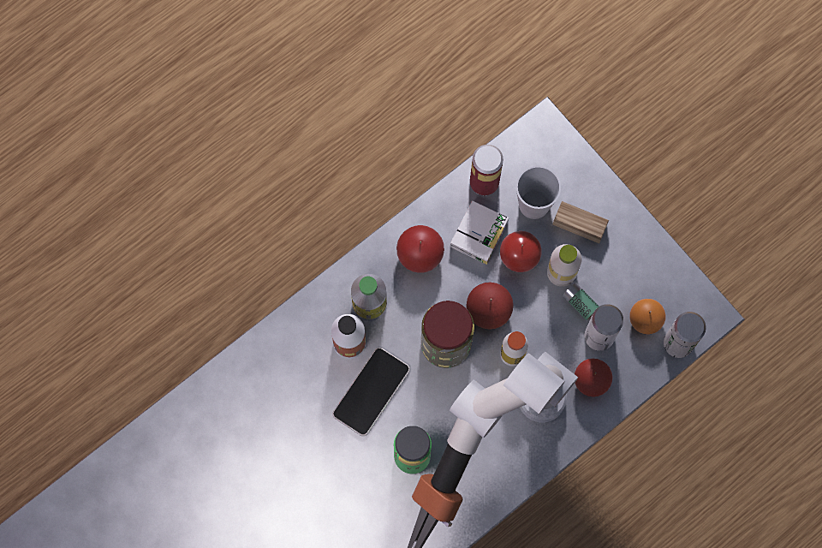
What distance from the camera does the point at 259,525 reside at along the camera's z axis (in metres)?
2.971

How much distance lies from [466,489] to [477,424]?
1.031 ft

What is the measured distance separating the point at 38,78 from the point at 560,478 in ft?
4.655

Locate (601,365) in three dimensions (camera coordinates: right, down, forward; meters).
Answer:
(0.325, 0.156, 2.987)

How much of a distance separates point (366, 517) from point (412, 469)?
0.122 m

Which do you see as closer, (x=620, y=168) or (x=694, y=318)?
(x=694, y=318)

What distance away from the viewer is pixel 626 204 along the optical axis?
3.117 m

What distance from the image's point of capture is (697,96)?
3.807m

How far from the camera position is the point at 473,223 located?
3.079 metres

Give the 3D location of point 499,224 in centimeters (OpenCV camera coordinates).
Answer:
(15.6, -8.7, 307.9)

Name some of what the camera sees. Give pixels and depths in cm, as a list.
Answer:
- cup (537, 191): 311.8 cm
- bottle (514, 348): 293.9 cm

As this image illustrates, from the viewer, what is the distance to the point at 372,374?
9.937ft

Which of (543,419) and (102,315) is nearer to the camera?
(543,419)

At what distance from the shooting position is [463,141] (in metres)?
3.778

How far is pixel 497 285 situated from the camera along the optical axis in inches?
118.67

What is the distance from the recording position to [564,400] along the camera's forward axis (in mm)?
2992

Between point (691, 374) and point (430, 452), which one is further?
point (691, 374)

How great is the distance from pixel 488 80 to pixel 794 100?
0.666 m
